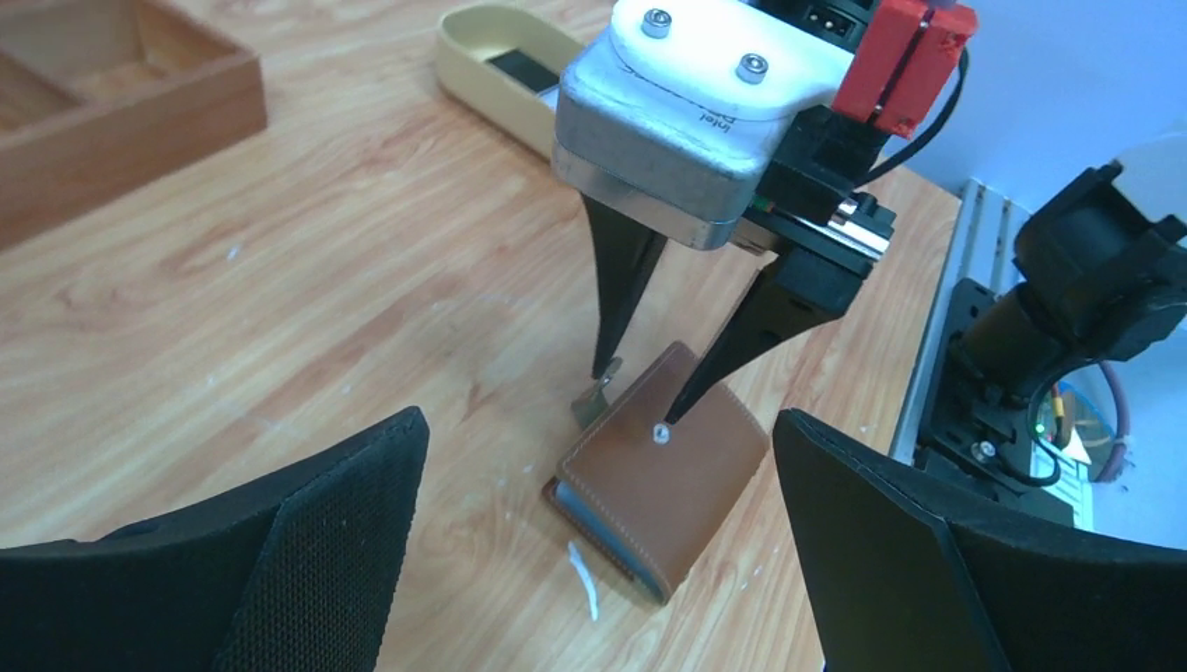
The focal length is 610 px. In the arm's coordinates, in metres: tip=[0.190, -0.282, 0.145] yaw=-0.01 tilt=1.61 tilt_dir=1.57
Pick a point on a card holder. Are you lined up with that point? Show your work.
Card holder: at (644, 493)
Spot straight below the gripper: (514, 600)
Offset right in the image: about 0.047 m
Offset up in the image: about 0.040 m
Image right, in the arm's axes = (cos(yaw), sin(yaw)) = (cos(-0.01), sin(-0.01)) = (1.000, -0.010)
Image up, in the arm's axes = (-sin(yaw), cos(yaw)) = (0.010, 1.000)
Move = offset right * image right + offset up * image up = 0.047 * (1.000, -0.010) + 0.040 * (0.010, 1.000) = (0.047, 0.040) m
New position = tip + move = (0.190, -0.282) + (0.047, 0.040) = (0.237, -0.242) m
Length of the move = sqrt(0.047^2 + 0.040^2) = 0.062 m
Lined up (within 0.02 m)? 0.062 >= 0.02, so no
